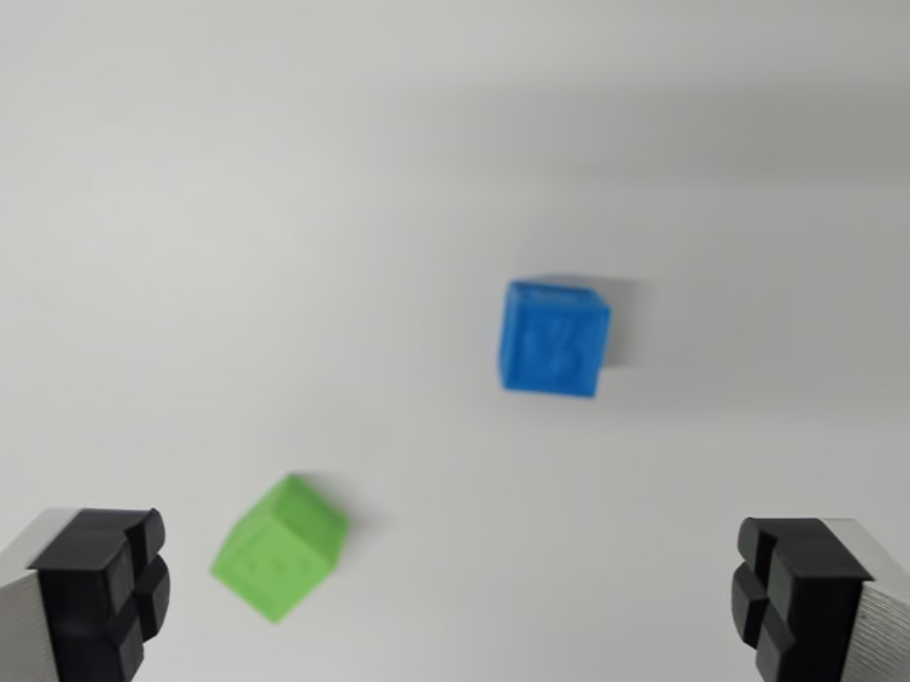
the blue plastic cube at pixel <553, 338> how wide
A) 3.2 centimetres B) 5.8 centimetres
B) 5.8 centimetres
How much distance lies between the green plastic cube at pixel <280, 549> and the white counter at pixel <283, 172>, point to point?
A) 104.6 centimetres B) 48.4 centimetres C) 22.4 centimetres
C) 22.4 centimetres
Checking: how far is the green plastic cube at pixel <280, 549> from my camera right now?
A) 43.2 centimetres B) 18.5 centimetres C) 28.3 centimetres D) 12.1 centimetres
A) 43.2 centimetres
